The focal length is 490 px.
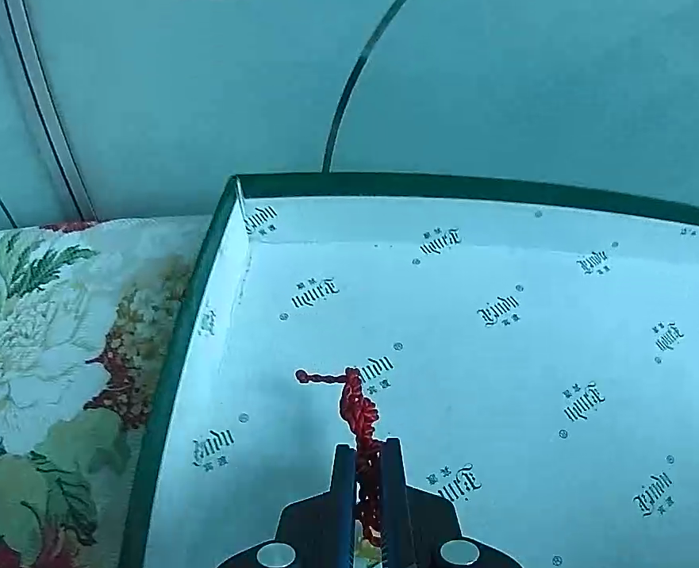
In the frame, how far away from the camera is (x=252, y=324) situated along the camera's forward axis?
0.18 m

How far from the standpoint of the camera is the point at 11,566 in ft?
0.37

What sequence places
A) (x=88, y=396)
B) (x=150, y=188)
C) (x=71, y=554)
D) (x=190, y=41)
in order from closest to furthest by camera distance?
(x=71, y=554), (x=88, y=396), (x=190, y=41), (x=150, y=188)

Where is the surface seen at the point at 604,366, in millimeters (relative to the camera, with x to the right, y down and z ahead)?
(97, 29, 166)

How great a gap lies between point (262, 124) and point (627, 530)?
0.24m

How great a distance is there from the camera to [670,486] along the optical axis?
131 mm

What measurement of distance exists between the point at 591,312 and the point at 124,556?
18.6 centimetres

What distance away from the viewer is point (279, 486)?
0.450ft

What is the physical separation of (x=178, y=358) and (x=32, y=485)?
78mm

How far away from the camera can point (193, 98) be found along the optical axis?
22.6cm

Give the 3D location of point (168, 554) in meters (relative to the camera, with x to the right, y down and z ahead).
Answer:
(-0.051, 0.073, 0.112)

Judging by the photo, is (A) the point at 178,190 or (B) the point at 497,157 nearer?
(B) the point at 497,157

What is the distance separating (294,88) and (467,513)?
0.651 feet

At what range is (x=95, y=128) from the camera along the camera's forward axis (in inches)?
9.25

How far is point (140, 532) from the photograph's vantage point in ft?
0.33

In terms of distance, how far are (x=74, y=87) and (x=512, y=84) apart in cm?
22.3

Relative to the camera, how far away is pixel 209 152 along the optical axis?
9.82 inches

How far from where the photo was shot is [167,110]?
0.755ft

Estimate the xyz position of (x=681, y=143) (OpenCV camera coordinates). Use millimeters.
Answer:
(185, -86, 221)

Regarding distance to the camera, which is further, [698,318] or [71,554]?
[698,318]

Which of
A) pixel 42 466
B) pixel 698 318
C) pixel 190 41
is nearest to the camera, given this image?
pixel 42 466

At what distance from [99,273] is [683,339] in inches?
10.35
